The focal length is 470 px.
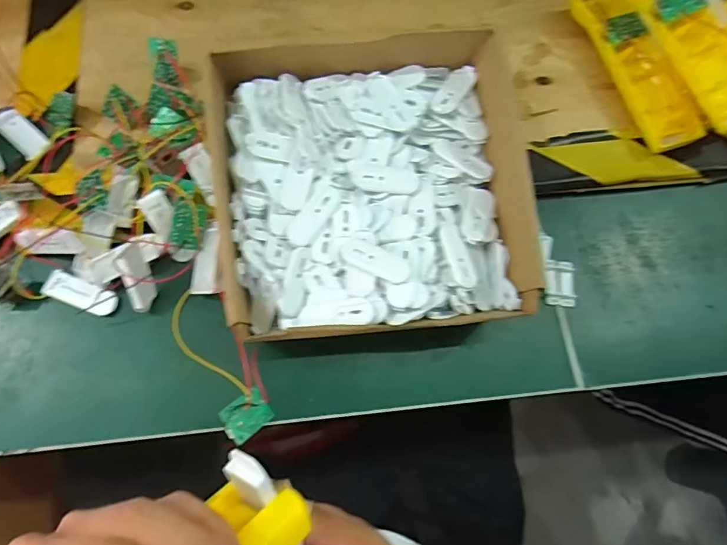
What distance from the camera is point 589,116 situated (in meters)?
0.42

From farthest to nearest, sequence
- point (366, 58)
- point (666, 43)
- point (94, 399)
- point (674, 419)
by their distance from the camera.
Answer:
point (674, 419) > point (666, 43) > point (366, 58) > point (94, 399)

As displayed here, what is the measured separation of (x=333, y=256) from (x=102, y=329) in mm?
186

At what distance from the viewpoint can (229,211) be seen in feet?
1.03

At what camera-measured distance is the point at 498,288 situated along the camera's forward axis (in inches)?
13.83

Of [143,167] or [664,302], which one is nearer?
[143,167]

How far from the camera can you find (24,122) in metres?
0.37

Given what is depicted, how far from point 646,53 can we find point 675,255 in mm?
170

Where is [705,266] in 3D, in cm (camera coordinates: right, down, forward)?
(26.8, -0.5, 40.4)

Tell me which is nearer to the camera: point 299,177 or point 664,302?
point 299,177

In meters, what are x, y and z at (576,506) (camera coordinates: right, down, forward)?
(0.465, 0.516, 1.097)

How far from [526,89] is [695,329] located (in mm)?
236

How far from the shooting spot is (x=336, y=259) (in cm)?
32.7

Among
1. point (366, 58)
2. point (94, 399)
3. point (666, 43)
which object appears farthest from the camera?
point (666, 43)

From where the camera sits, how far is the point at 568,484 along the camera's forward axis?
1.09 meters

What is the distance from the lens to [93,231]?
0.34 metres

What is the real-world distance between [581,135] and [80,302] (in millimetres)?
428

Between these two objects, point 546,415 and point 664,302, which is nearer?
point 664,302

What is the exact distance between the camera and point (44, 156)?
0.35 metres

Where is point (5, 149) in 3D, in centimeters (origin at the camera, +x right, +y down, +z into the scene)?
(-30.1, -10.4, 36.8)

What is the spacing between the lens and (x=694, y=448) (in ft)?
3.74

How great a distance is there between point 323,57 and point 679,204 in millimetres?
314

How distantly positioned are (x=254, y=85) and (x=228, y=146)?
0.05 meters
